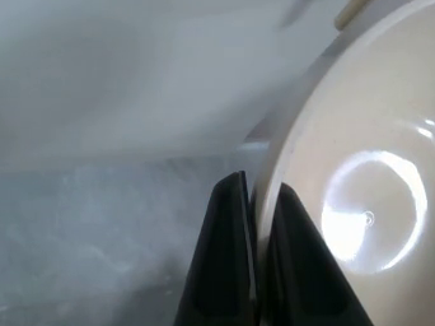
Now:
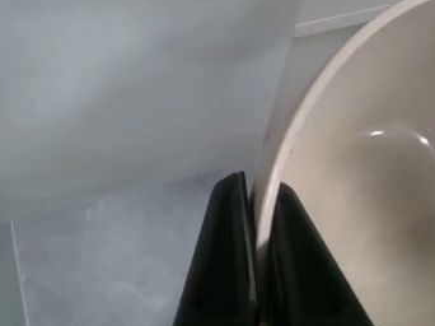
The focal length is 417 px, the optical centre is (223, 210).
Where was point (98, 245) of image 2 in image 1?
[72, 209]
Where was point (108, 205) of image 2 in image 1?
[85, 174]
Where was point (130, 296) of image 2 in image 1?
[97, 259]
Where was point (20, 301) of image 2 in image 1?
out of view
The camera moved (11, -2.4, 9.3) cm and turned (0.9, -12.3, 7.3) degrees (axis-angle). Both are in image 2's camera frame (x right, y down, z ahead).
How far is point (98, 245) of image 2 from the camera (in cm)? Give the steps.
In image 1: (72, 209)
Lens distortion: small
Without the rotation = (72, 209) rotated by (-0.9, 12.3, -7.3) degrees = (168, 228)
Shift in x = 168 − 98 = 70 px
Pixels from centre = 168 − 223 = -55 px
Depth = (focal length × move right − pixels from centre × move ahead) / shift = (417 × 11 − (-55) × 9.3) / 70 = (4587 − (-511.5)) / 70 = 5098.5 / 70 = 72.8 cm
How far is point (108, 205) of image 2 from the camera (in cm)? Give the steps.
In image 1: (85, 174)
Lens distortion: small
Without the rotation = (85, 174) rotated by (-0.9, 12.3, -7.3) degrees = (176, 194)
Shift in x = 176 − 108 = 68 px
Pixels from centre = 176 − 223 = -47 px
Depth = (focal length × move right − pixels from centre × move ahead) / shift = (417 × 11 − (-47) × 9.3) / 68 = (4587 − (-437.1)) / 68 = 5024.1 / 68 = 73.9 cm
